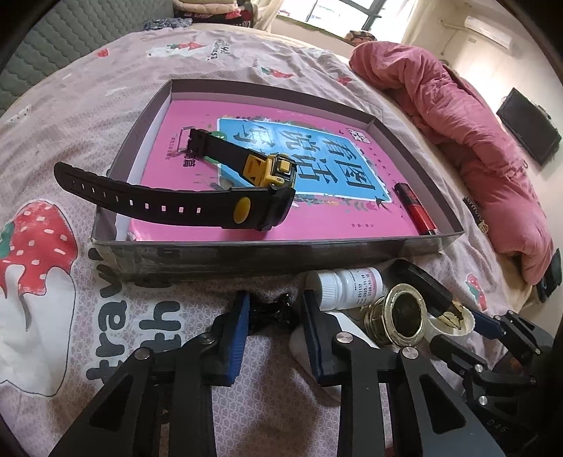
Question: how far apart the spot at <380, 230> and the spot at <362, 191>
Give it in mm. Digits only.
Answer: 45

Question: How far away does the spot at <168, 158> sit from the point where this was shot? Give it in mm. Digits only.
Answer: 146

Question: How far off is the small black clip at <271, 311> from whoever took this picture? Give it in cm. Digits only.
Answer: 11.5

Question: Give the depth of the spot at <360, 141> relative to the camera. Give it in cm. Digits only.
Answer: 26.4

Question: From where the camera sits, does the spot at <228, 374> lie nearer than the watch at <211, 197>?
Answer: yes

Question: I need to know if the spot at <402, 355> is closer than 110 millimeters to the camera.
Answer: yes

